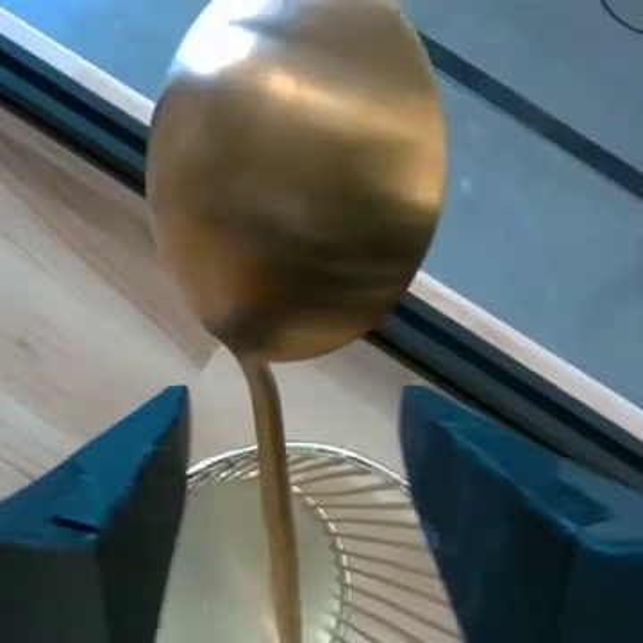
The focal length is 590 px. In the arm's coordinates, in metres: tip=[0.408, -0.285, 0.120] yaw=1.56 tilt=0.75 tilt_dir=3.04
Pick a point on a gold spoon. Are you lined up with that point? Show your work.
Gold spoon: at (293, 179)
Going straight down, the gripper lands at: (257, 490)
Gap right in the picture ~ -0.008 m, after correcting for the viewing angle (in raw pixels, the point is right of the landing spot)
Gap up in the picture ~ 0.026 m
Picture right, in the arm's axes = (cos(yaw), sin(yaw)) = (cos(1.56), sin(1.56)) = (0.011, 1.000)
Picture up, in the arm's axes = (-sin(yaw), cos(yaw)) = (-1.000, 0.011)
Move = gap right * picture right + gap up * picture up = -0.008 * (0.011, 1.000) + 0.026 * (-1.000, 0.011) = (-0.026, -0.008) m
Target = tip + move = (0.408, -0.285) + (-0.026, -0.008) = (0.382, -0.293) m
Distance to move = sqrt((-0.026)**2 + (-0.008)**2) = 0.027 m
Lined up (within 0.02 m)? 0.027 >= 0.02, so no
